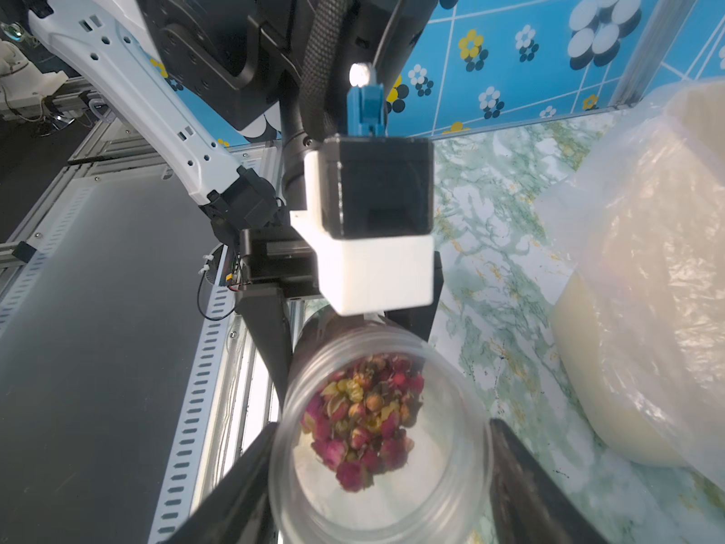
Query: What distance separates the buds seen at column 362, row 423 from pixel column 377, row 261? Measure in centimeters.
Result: 7 centimeters
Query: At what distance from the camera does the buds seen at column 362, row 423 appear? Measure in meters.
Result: 0.12 meters
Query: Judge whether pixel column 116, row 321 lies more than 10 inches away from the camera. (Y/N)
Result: Y
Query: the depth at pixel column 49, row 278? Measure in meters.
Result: 0.54 meters
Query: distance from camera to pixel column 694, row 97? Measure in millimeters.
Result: 195 millimeters
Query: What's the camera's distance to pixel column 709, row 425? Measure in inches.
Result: 6 inches
